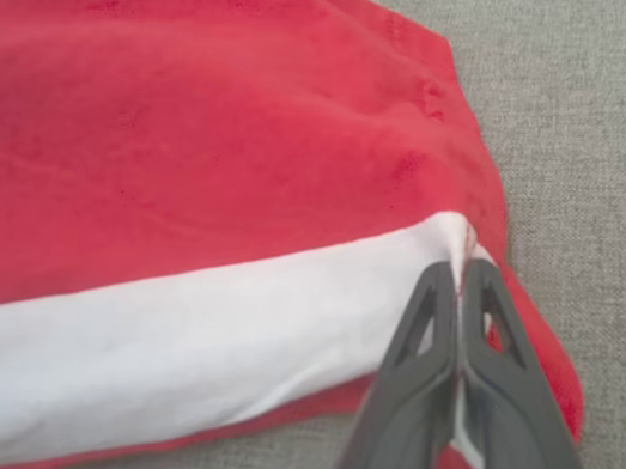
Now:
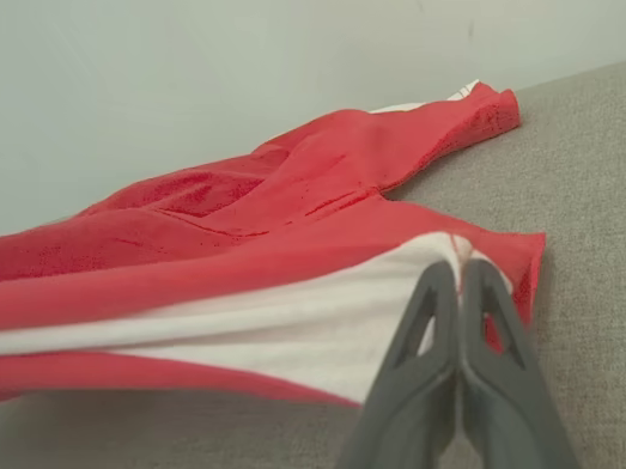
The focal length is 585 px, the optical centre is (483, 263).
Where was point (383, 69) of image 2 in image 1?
out of view
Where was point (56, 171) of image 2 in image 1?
out of view
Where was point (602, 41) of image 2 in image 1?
out of view
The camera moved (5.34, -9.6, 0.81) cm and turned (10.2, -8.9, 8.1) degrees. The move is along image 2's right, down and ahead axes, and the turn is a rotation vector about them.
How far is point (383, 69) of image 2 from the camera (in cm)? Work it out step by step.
In image 1: out of view, so can't triangulate
Depth by eye ≈ 54.7 cm
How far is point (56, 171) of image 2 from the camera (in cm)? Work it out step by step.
In image 1: out of view, so can't triangulate
Depth by eye ≈ 70.3 cm
